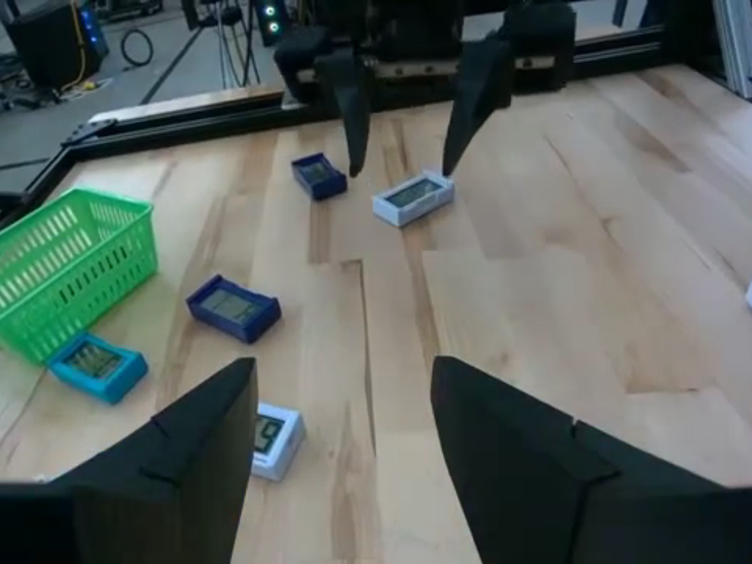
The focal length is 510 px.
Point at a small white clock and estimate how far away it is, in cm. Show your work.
Position in the image: (278, 422)
Edges: (272, 480), (283, 407)
Size in pixels = sqrt((283 - 272)^2 + (480 - 407)^2) = 74 px
Actual size: about 3.8 cm
Depth = focal length * actual size / size in pixels = 510 * 3.8 / 74 = 26.2 cm
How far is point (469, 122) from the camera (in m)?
0.29
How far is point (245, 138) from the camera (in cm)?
61.1
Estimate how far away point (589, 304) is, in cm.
31.2
